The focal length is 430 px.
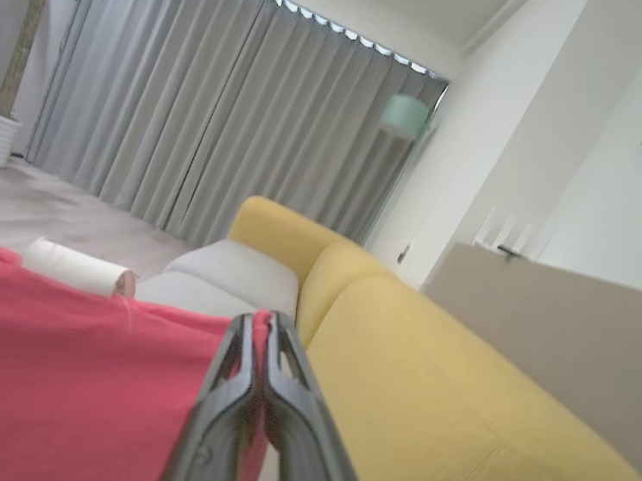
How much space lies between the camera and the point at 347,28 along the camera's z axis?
3.427 m

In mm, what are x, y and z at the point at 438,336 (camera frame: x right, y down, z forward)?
(204, 169, 765)

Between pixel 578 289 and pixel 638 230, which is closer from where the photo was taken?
pixel 578 289

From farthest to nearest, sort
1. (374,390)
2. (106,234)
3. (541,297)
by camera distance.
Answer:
(106,234) → (541,297) → (374,390)

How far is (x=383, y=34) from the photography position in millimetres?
3431

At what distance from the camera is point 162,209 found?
11.473 ft

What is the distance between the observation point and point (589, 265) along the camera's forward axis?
1346 mm

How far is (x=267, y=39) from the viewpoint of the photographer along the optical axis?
3.448m

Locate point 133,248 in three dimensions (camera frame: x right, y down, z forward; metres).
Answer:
(-1.211, 0.044, 2.626)

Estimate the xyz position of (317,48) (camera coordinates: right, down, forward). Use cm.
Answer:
(-4.6, -146.2, 347.2)

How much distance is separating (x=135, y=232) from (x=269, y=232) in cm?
110.4

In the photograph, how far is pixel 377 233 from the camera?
10.255 ft

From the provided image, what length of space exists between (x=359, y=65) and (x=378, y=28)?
0.919 feet

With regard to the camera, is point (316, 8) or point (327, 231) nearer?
point (327, 231)

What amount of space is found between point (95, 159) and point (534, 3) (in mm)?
3161

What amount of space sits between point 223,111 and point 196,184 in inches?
24.08

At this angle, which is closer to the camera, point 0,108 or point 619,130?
point 619,130

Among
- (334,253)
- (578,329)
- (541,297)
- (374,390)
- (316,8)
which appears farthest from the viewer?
(316,8)

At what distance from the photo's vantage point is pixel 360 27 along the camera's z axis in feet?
11.214

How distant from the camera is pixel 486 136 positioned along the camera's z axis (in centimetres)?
193.8

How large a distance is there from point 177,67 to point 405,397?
3.509 meters

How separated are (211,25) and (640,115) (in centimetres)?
295.5

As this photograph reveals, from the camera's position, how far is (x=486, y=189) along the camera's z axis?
167.8cm
